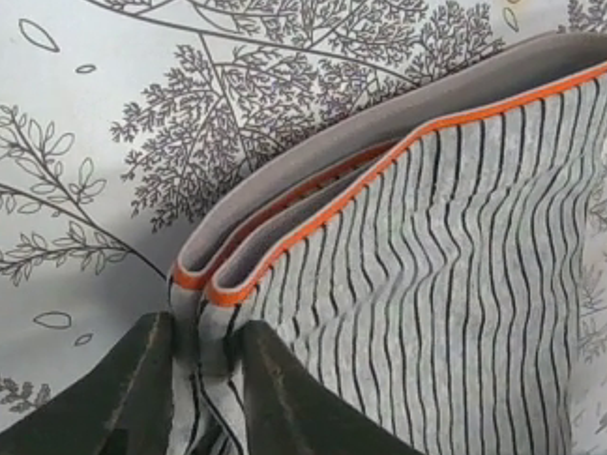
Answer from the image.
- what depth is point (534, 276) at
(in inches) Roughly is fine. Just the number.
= 10
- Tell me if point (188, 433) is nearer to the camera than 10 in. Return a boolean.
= True
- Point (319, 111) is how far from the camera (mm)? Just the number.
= 180
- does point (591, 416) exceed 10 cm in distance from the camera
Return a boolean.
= True
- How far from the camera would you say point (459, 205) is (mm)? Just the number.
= 204
